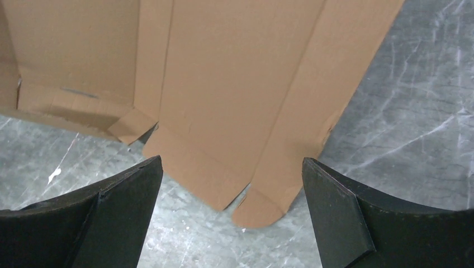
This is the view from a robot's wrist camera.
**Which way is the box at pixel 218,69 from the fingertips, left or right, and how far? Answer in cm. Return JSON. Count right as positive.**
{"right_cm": -2.3}

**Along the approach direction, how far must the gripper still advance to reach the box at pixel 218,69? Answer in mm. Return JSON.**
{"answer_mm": 168}

